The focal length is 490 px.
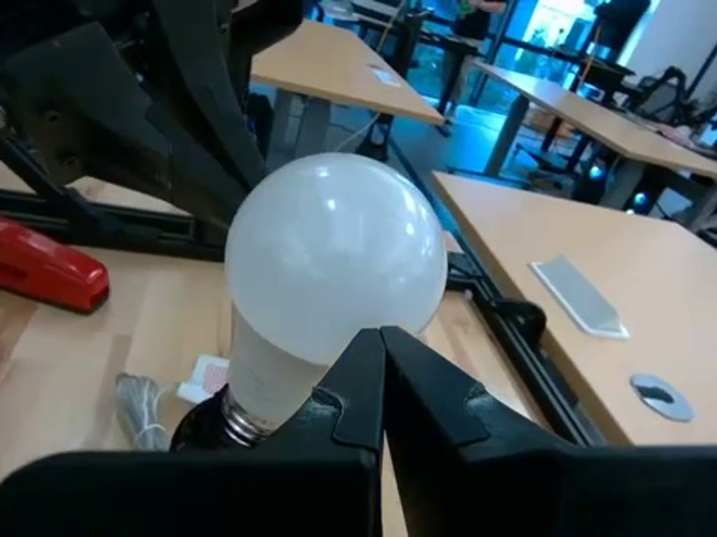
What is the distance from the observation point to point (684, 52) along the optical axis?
3.906 meters

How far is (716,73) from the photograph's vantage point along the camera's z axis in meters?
4.016

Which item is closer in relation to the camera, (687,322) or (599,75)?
(687,322)

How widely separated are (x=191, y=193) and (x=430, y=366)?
10.0 centimetres

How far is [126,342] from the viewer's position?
17.88 inches

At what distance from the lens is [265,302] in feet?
0.377

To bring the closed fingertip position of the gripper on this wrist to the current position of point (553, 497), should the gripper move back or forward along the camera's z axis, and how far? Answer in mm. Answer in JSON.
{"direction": "back", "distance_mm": 69}

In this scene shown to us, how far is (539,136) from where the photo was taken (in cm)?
426.6

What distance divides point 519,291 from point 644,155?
1.993 meters

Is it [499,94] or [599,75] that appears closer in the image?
[599,75]

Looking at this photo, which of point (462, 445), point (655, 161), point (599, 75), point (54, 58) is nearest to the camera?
point (462, 445)

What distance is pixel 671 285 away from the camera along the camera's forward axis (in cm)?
93.6

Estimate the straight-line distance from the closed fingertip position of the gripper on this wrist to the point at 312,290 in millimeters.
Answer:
22

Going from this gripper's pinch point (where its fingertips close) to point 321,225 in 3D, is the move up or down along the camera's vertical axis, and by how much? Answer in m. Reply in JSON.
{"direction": "up", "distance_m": 0.027}

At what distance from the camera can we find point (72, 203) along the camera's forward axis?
0.529 m

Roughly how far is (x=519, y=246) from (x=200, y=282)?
57.8 cm

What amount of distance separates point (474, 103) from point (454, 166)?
1292mm

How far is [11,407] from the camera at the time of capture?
36.7cm

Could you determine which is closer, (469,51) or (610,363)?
(610,363)

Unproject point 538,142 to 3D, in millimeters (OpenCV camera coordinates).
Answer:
(1541, -1084, 4185)

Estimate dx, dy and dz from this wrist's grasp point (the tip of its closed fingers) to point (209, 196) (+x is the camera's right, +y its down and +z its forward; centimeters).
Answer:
(-5.4, -3.9, 3.8)

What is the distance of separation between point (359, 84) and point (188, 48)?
67.11 inches

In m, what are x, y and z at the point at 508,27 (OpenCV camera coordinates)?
(1.265, -2.035, 4.087)

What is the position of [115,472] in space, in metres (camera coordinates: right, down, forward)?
(-0.017, 0.014, 0.034)

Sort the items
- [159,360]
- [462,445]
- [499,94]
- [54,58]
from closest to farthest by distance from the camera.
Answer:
1. [462,445]
2. [54,58]
3. [159,360]
4. [499,94]

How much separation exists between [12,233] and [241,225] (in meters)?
0.447

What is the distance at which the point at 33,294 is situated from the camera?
0.459 m
